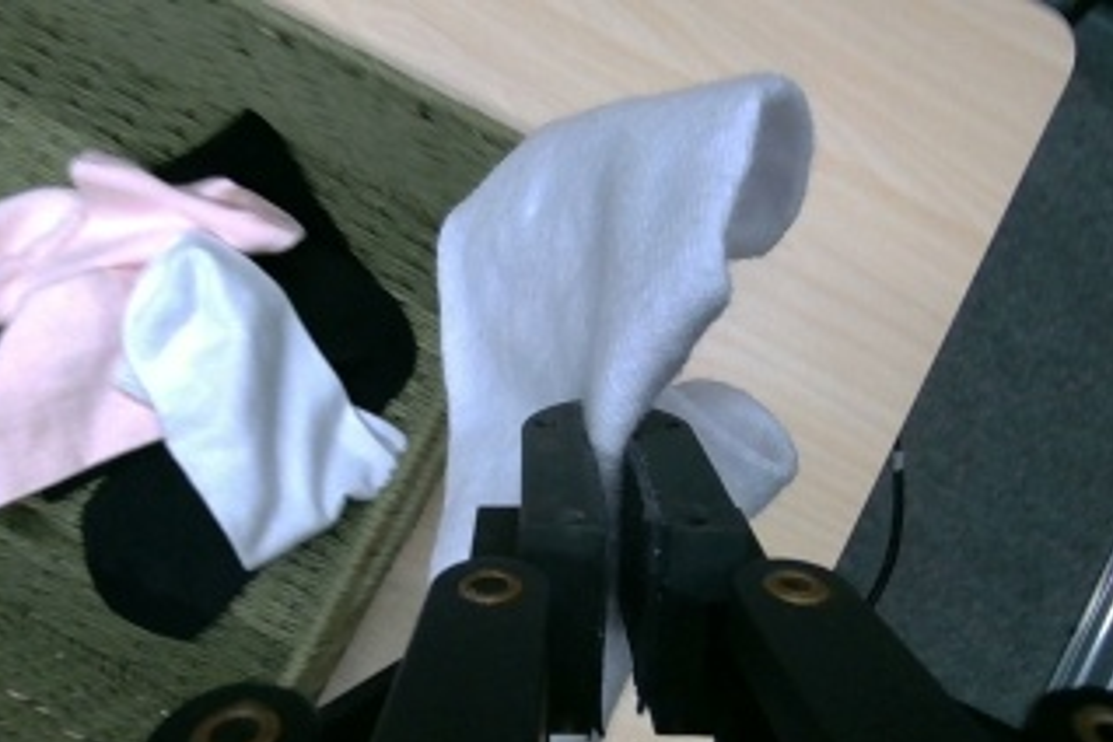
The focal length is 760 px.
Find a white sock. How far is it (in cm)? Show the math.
Pixel: (281, 449)
Opposite edges: (157, 259), (335, 519)
Apparent size = √((335 − 157)² + (519 − 259)²) = 315 px
Real size ≈ 13.0 cm
Distance from the camera = focal length × real size ÷ apparent size = 760 × 13.0 ÷ 315 = 31.4 cm
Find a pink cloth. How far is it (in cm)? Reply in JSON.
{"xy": [47, 253], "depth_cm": 33.3}
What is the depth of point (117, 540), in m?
0.336
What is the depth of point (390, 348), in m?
0.346
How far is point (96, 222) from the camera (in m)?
0.333
